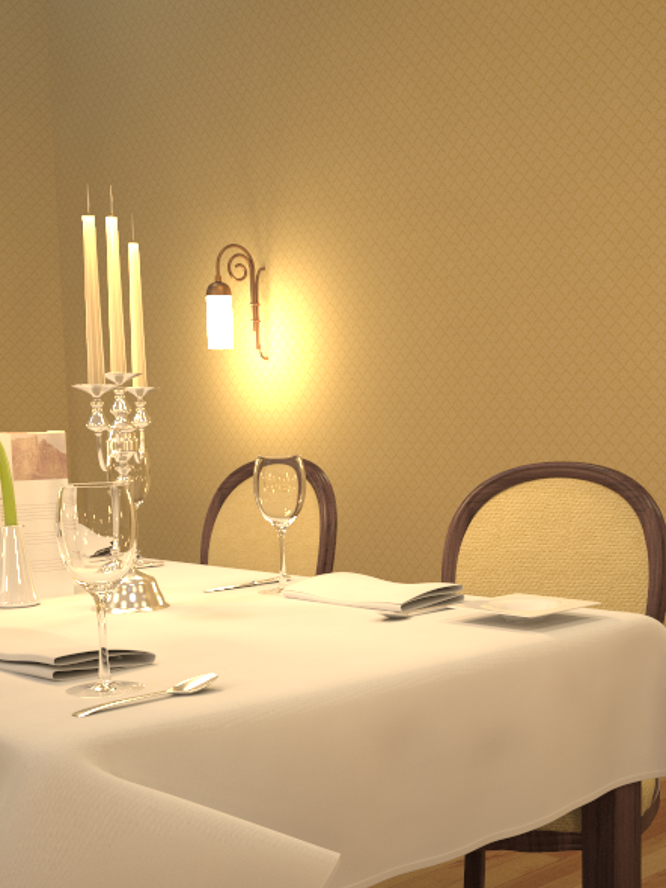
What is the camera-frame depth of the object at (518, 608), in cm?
191.0
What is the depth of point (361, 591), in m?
2.114
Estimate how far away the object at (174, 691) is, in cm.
142.6
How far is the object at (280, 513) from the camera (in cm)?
223.0
